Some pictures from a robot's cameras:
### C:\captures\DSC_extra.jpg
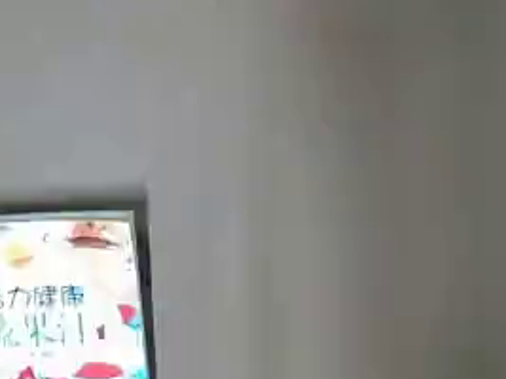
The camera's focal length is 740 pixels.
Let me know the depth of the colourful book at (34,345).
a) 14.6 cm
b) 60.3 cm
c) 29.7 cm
b)
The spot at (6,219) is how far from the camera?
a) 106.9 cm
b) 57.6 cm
b)
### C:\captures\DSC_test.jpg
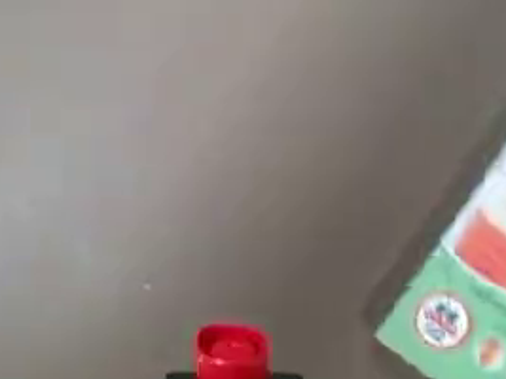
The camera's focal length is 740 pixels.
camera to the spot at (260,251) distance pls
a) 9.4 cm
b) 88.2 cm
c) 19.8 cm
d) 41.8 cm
d)
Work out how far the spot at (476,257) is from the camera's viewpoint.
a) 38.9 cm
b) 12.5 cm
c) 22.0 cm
a)
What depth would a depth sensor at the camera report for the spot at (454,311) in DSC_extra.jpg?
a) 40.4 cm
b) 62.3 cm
b)
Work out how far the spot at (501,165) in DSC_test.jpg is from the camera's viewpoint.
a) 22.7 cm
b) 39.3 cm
b)
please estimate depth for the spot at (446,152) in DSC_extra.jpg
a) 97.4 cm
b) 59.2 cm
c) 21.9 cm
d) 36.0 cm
b)
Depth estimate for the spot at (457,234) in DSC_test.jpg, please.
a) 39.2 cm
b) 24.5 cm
a)
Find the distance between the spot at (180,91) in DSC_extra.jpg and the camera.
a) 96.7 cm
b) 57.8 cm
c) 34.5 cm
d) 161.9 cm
b)
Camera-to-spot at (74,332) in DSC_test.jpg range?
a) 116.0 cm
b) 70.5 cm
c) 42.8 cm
c)
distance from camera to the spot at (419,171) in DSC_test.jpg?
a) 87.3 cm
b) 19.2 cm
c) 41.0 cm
c)
